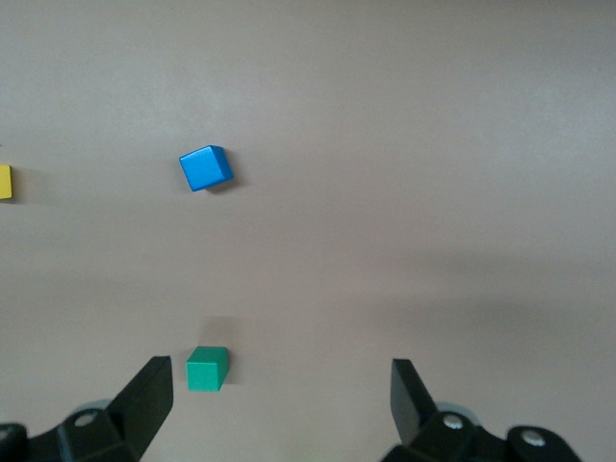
Query: The yellow block @ (5, 168) is not as close as the blue block @ (206, 167) to which side edge of the photo, left or right?
A. right
B. left
Result: A.
Query: When passing the blue block @ (206, 167) over to the yellow block @ (5, 168), does the object travel rightward in the photo?
A. no
B. yes
Result: A.
